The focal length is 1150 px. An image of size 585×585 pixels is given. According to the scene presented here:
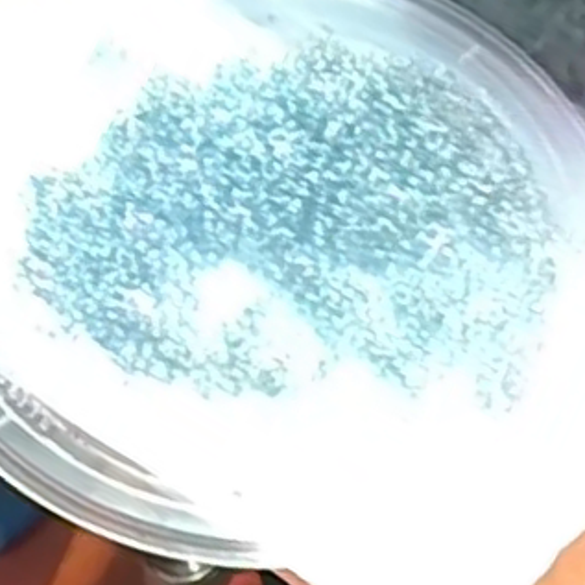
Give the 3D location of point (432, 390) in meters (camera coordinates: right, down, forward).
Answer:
(0.044, 0.031, 0.361)

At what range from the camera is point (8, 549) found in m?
1.05

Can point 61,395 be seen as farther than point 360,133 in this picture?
No

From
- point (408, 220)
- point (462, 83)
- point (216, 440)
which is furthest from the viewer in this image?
point (462, 83)

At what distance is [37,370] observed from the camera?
13.97 inches

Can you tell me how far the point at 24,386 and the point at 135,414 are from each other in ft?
0.12

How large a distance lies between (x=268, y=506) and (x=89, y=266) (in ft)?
0.32

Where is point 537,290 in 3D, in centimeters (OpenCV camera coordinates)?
(8.2, 0.0, 38.7)

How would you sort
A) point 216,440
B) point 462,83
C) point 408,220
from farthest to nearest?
point 462,83 > point 408,220 > point 216,440

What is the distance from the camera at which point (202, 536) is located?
328 mm

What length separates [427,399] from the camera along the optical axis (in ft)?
1.18

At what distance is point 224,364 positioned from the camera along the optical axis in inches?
14.21

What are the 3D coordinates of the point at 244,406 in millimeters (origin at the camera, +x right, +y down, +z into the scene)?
(-15, 36, 357)

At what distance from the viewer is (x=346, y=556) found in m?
0.33

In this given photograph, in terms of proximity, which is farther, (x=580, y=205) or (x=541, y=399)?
(x=580, y=205)

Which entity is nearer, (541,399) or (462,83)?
(541,399)

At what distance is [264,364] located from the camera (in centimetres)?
36.3

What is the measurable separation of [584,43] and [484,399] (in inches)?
5.33

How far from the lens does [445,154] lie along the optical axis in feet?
1.32

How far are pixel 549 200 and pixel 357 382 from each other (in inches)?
4.05

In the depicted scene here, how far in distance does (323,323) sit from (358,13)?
5.58 inches

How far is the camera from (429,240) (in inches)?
15.20

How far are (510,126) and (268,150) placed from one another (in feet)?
0.30
